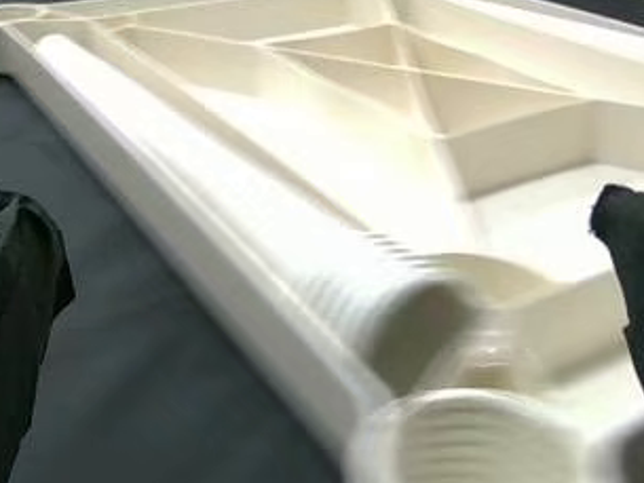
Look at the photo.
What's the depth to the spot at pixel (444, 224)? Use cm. ~35.5 cm
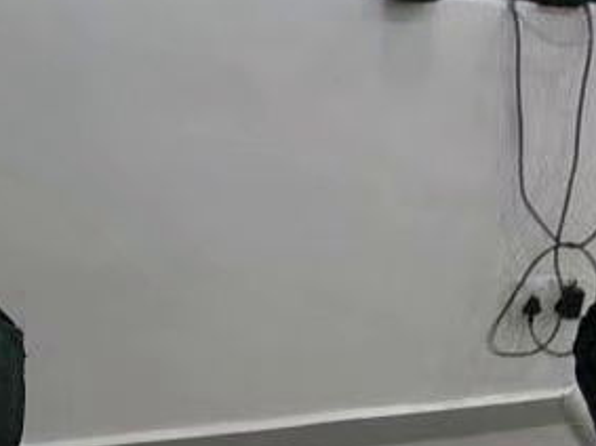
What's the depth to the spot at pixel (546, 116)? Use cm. ~140.3 cm
